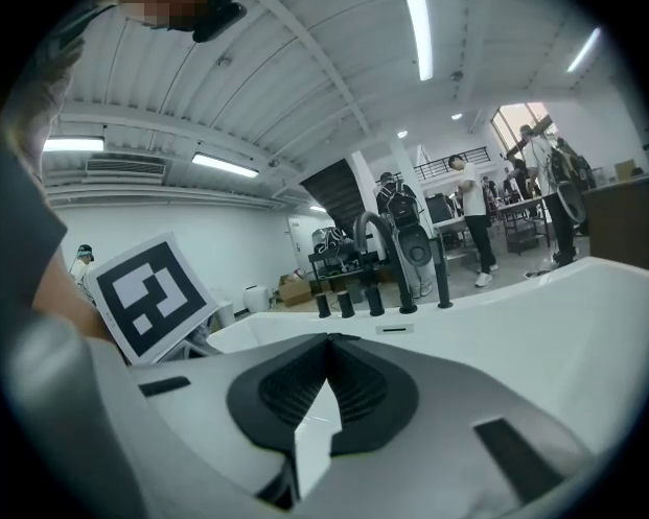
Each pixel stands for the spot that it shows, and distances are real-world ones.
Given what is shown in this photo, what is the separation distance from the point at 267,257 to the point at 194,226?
1.924 metres

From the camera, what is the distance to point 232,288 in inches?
123.18

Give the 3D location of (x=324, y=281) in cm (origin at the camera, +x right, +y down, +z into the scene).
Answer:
(0.0, 46.4, 327.6)

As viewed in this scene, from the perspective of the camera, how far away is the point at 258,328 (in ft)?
2.477

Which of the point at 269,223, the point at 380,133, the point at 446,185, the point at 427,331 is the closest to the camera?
the point at 427,331

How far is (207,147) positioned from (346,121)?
233.7cm

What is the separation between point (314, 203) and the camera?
5.175 meters

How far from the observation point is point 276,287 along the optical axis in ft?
13.680

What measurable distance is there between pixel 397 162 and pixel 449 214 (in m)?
1.349

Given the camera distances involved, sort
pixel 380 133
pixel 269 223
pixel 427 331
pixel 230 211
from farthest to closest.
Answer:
pixel 269 223 → pixel 230 211 → pixel 380 133 → pixel 427 331

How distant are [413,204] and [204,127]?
9.266 feet

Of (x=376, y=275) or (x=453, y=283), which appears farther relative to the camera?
(x=376, y=275)

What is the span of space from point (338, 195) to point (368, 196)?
125.7cm

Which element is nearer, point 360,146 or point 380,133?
point 380,133

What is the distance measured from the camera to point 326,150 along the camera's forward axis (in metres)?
2.803

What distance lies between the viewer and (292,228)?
5012 millimetres

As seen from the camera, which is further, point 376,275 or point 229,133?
point 376,275

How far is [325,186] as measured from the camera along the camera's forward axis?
12.797 feet

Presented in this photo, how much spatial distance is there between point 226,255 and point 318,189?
9.288 ft

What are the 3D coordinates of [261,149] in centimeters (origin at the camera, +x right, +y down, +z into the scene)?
(-110.7, -192.0, 228.9)

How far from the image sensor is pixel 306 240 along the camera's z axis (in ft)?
18.167

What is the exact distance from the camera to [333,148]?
2723 millimetres

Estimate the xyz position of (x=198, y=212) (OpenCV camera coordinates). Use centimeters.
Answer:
(-264.2, -96.1, 266.5)
